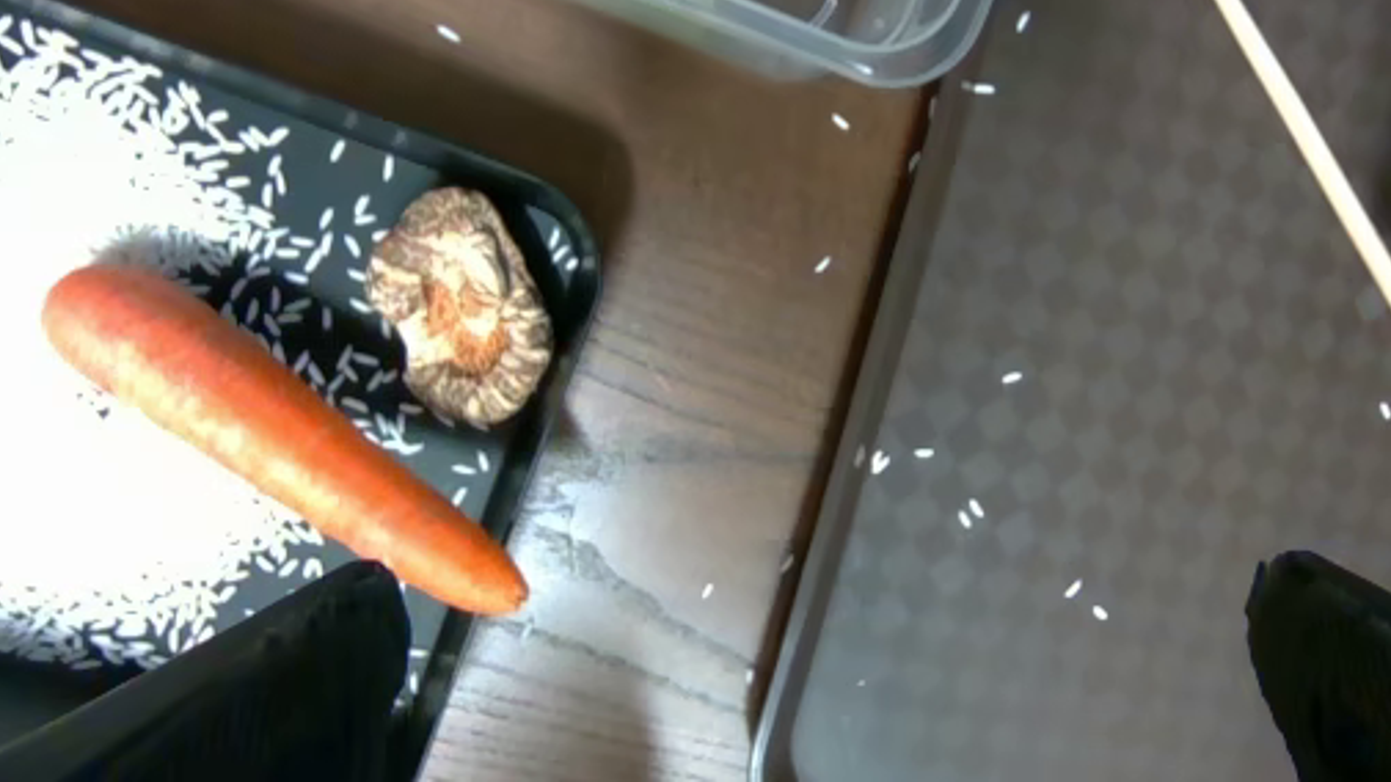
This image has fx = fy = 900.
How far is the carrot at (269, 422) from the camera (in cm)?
21.3
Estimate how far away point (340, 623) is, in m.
0.083
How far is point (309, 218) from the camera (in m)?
0.242
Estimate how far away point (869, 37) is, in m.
0.262
